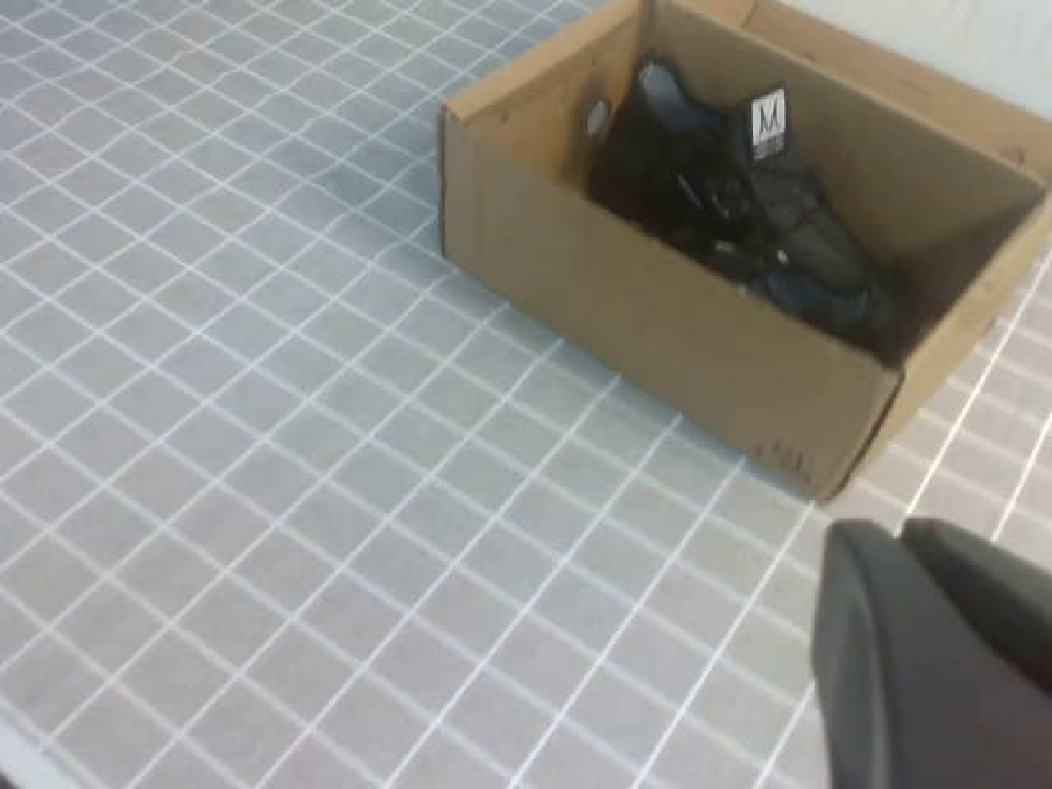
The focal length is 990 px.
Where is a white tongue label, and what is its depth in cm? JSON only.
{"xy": [768, 107], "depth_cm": 64.6}
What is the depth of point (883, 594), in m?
0.098
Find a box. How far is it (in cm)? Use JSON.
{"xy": [932, 168], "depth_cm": 64.7}
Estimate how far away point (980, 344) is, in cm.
68.4
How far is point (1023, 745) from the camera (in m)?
0.077
